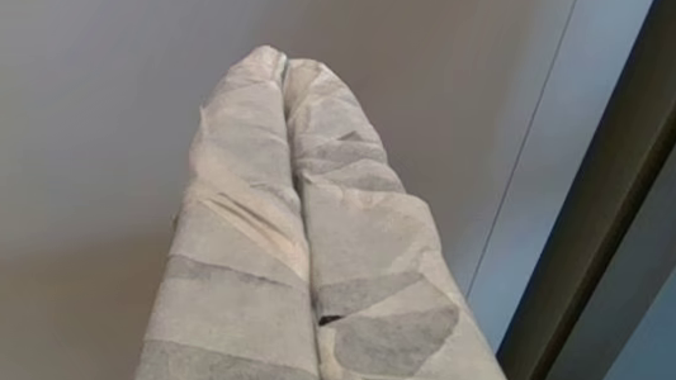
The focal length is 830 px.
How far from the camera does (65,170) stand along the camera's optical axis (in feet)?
1.468

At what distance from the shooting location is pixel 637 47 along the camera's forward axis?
0.643 m

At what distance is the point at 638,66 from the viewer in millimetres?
646

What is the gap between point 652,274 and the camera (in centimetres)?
71.2

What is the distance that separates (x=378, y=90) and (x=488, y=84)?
8.7 centimetres

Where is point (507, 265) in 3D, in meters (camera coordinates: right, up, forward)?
(0.143, -0.064, 0.757)

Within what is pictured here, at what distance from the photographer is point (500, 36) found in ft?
1.730

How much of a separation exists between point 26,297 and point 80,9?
219mm

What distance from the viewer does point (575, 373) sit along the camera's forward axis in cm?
83.9

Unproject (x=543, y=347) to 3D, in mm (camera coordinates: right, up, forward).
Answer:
(194, -152, 859)

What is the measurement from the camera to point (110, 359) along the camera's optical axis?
1.968 feet

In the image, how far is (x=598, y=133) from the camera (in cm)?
70.6

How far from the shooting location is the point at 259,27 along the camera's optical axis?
43.3 centimetres

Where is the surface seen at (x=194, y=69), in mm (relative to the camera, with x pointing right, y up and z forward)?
(-78, 65, 434)
